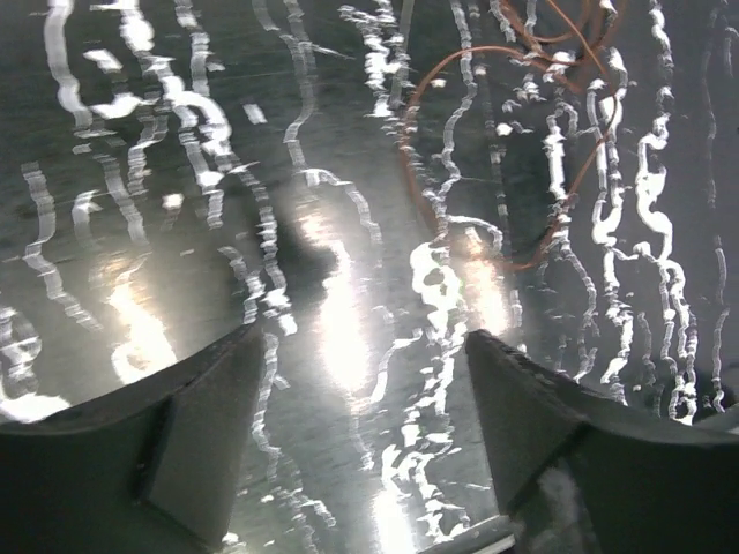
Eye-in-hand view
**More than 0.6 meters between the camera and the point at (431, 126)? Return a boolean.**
false

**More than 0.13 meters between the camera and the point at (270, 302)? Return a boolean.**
true

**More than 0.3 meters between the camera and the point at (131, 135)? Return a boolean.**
false

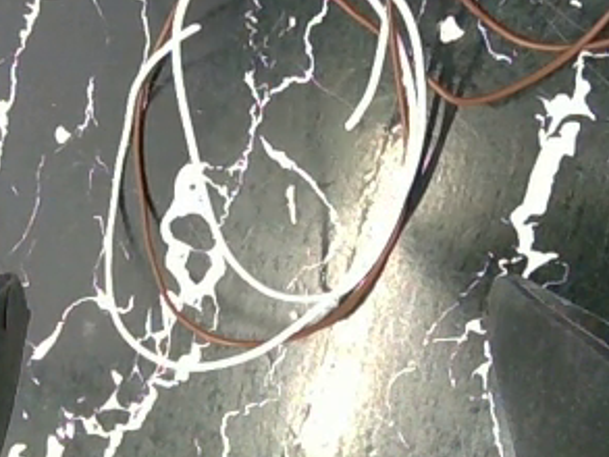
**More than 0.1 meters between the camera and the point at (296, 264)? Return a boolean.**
true

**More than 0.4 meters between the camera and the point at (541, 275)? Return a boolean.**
false

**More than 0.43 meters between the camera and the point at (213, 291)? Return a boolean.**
false

